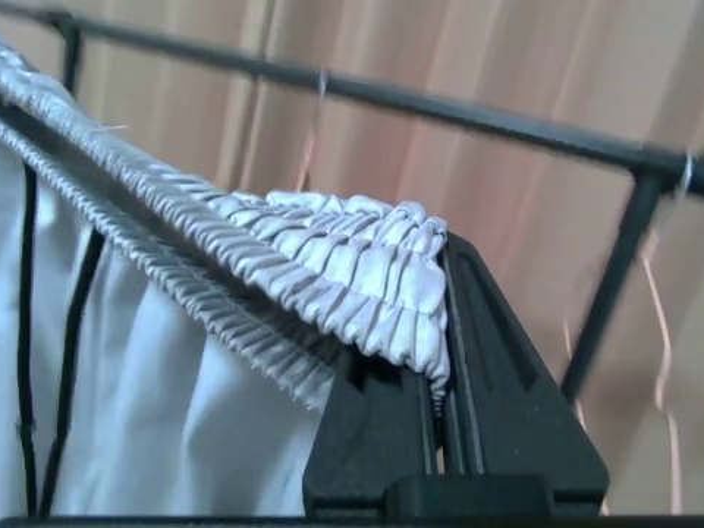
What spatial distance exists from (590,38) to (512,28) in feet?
0.31

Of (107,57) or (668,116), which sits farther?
(107,57)

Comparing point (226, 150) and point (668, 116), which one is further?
point (226, 150)

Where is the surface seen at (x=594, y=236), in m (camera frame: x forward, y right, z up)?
(0.598, 0.322, 0.036)

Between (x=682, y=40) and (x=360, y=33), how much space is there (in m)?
0.40

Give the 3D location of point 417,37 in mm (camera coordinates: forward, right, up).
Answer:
(622, 88, 303)

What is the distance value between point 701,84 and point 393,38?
15.23 inches

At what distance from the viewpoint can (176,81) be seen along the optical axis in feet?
2.45

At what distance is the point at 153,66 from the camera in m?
0.75

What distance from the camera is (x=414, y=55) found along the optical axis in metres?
0.63

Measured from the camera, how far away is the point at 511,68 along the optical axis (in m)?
0.59

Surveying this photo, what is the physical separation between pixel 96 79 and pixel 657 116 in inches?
32.60

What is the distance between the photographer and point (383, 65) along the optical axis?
64.5cm

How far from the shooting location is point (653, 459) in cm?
63.1

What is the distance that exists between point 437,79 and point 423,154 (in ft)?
0.33

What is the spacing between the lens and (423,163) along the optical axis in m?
0.66

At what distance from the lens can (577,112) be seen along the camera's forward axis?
1.889 ft

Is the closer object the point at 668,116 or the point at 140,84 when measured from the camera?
the point at 668,116

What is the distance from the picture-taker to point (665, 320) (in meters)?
0.59

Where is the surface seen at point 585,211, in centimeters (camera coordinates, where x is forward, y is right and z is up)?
(59.5, 30.8, 6.8)

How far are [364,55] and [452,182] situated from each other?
0.21 meters
